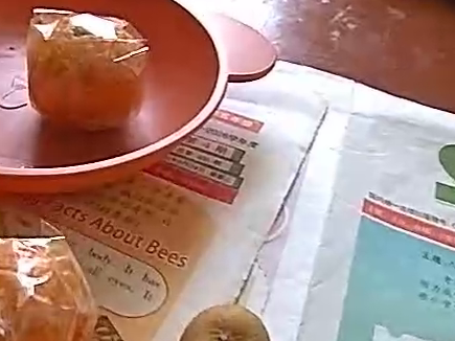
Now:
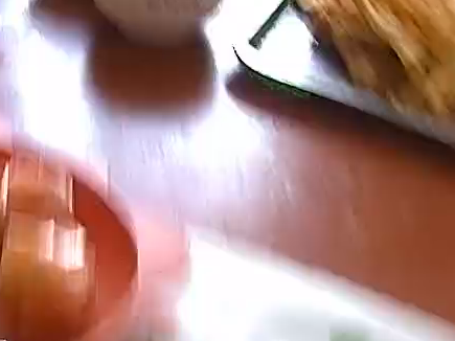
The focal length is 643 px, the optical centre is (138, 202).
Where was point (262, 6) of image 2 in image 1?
out of view
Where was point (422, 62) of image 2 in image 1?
out of view
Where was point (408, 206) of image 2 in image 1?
out of view
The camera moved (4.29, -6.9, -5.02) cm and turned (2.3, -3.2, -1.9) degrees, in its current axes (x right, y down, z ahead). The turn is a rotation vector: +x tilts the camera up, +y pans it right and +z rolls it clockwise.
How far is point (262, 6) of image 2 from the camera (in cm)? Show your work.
In image 1: out of view, so can't triangulate
Depth ≈ 48.0 cm
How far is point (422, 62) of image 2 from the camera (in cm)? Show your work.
In image 1: out of view, so can't triangulate
Depth ≈ 40.3 cm
